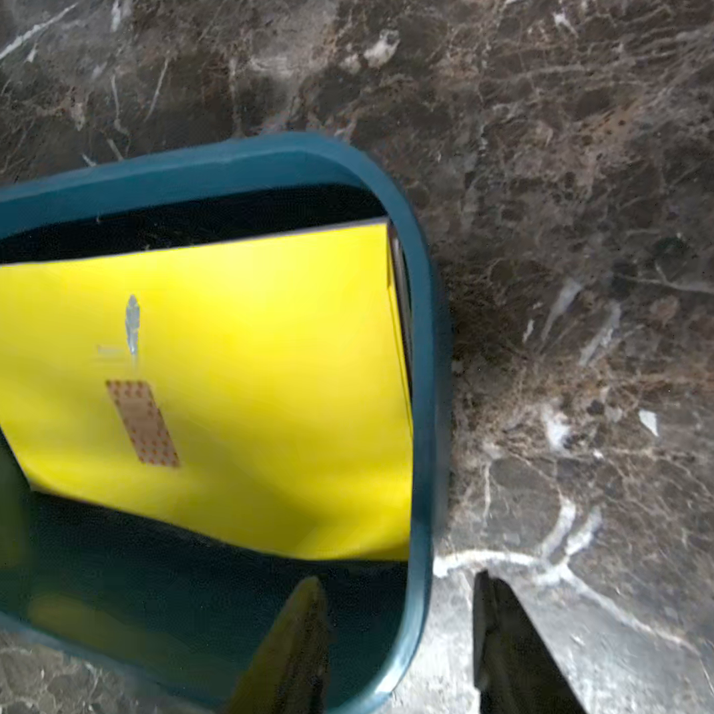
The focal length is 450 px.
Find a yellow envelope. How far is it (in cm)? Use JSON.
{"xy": [191, 380], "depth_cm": 16.2}
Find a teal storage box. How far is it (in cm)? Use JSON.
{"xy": [31, 580], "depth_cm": 20.1}
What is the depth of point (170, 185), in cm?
16.0
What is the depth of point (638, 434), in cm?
15.7
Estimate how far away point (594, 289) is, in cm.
16.3
